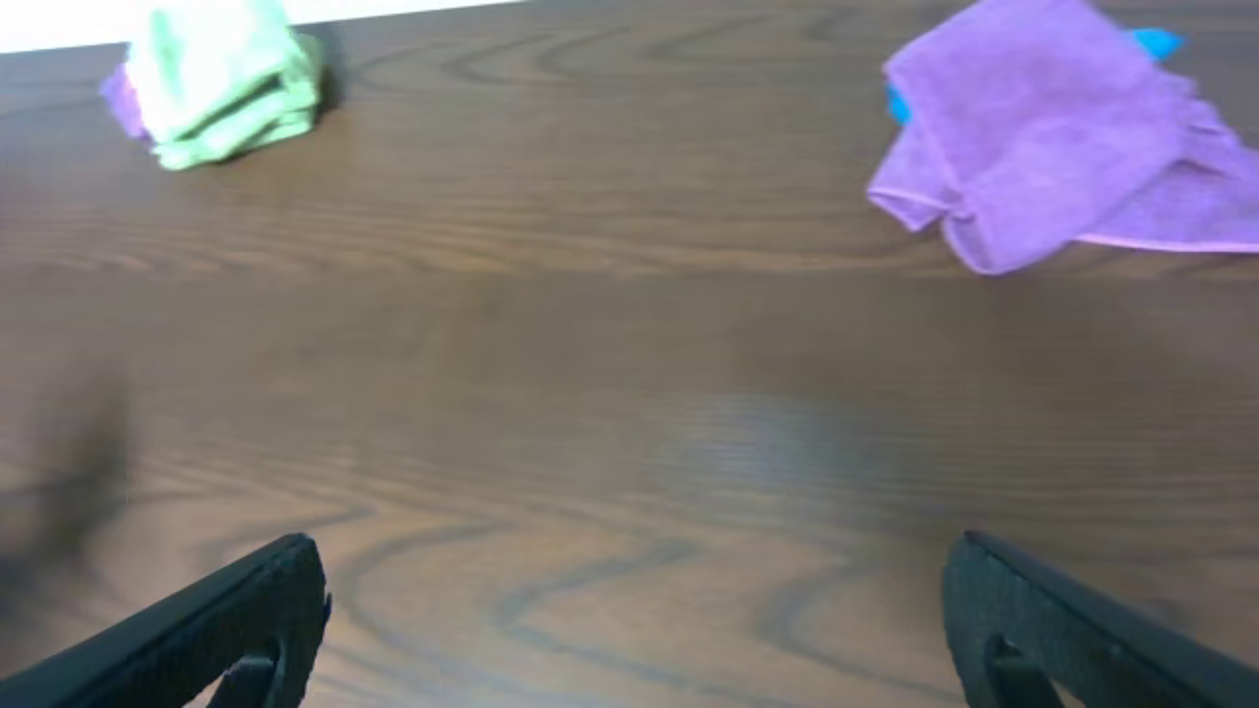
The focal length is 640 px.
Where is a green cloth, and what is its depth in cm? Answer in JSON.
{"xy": [225, 69], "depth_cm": 55.8}
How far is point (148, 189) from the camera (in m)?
0.594
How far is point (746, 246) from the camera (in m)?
0.426
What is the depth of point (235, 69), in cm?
55.5
